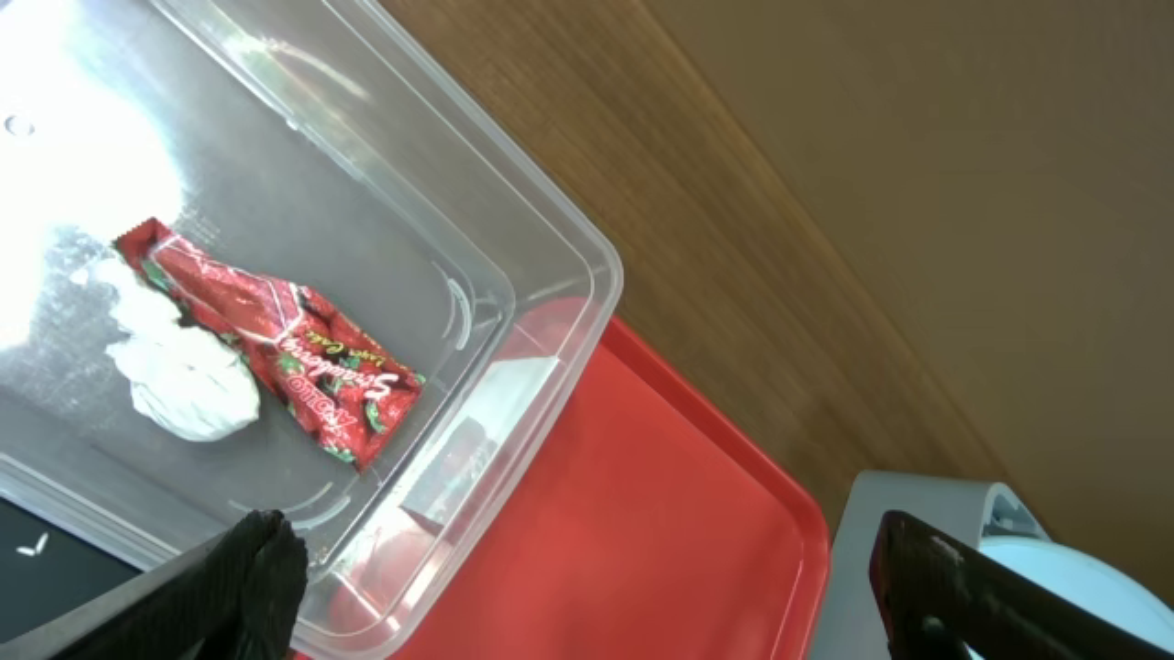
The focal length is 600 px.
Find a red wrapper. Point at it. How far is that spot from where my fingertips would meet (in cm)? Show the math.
Where the fingertips would meet: at (582, 542), depth ≈ 9.5 cm
Red wrapper: at (349, 391), depth ≈ 27.4 cm
Forward = object depth − fingertip depth = 27.4 − 9.5 = 17.9 cm
Right of the fingertips ≈ -10.9 cm
Down from the fingertips ≈ -0.6 cm
Straight-line distance = √(forward² + right² + down²) = √(17.9² + (-10.9)² + (-0.6)²) = 21.0 cm
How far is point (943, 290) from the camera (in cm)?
52.1
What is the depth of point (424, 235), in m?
0.321
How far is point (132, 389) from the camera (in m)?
0.226
